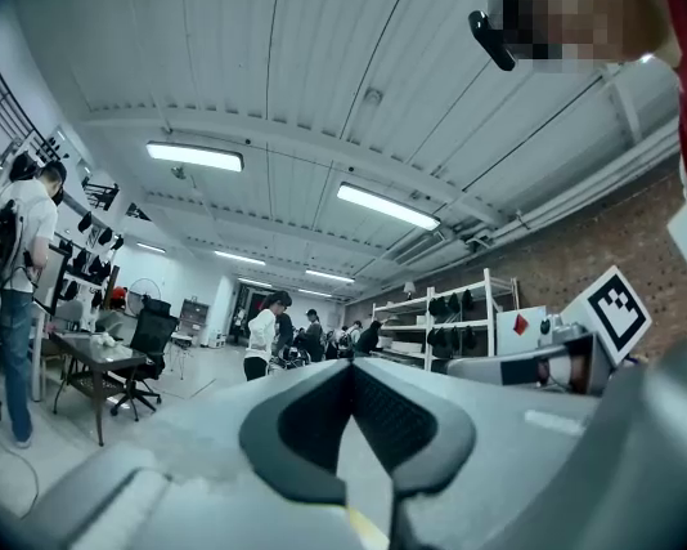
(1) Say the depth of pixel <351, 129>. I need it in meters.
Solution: Approx. 1.422 m
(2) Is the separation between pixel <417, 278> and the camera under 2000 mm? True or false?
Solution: False
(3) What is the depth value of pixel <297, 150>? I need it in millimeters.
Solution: Approx. 1693 mm
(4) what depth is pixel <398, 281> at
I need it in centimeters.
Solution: Approx. 415.9 cm
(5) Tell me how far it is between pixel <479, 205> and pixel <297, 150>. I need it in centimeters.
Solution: Approx. 212.2 cm
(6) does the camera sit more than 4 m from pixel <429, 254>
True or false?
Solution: False
